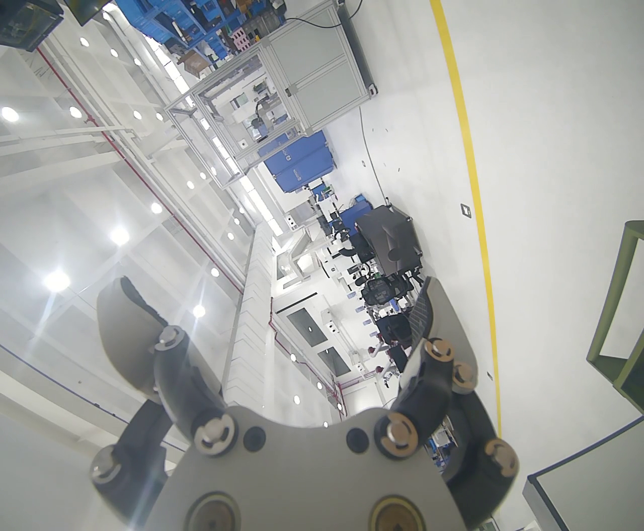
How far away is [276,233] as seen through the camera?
8682mm

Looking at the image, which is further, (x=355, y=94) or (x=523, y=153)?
(x=355, y=94)

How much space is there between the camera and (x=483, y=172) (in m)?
1.37

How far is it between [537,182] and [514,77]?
1.540 feet

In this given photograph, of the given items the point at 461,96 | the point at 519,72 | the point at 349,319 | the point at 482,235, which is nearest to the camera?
the point at 519,72

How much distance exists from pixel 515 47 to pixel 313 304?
6.96m

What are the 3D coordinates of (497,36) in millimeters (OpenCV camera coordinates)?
(798, -982, 880)

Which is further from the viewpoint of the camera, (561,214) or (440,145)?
(440,145)

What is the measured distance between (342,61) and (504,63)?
1.48 m

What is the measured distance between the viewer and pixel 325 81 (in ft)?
6.64

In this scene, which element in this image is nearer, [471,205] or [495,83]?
[495,83]

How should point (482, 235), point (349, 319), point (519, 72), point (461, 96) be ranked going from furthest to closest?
point (349, 319), point (482, 235), point (461, 96), point (519, 72)

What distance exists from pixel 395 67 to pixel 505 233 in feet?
4.62

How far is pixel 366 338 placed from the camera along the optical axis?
777.4 centimetres

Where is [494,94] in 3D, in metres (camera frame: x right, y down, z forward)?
(0.887, -0.834, 1.049)

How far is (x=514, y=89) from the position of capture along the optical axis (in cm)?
94.0

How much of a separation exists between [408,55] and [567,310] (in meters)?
1.84

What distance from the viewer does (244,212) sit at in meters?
8.54

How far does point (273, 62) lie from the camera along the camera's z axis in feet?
6.29

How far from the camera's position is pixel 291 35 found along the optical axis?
1.84 metres

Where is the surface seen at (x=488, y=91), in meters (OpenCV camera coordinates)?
(0.873, -0.863, 1.065)

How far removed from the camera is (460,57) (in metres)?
1.11

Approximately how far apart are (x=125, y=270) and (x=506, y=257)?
531.1 cm
